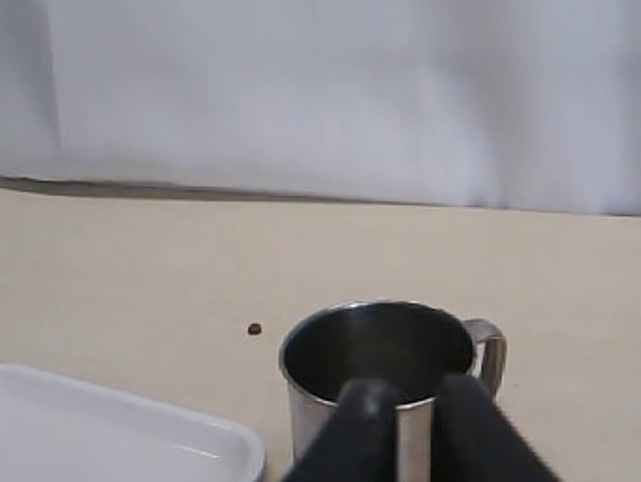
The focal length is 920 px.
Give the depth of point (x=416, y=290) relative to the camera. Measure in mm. 626 millimeters
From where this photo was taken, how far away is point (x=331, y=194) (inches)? 30.1 inches
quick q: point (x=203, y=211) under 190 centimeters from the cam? Yes
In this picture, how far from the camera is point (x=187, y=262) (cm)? 67.9 centimeters
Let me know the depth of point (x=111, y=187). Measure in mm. 820 millimeters
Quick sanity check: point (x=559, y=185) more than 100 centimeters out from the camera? No
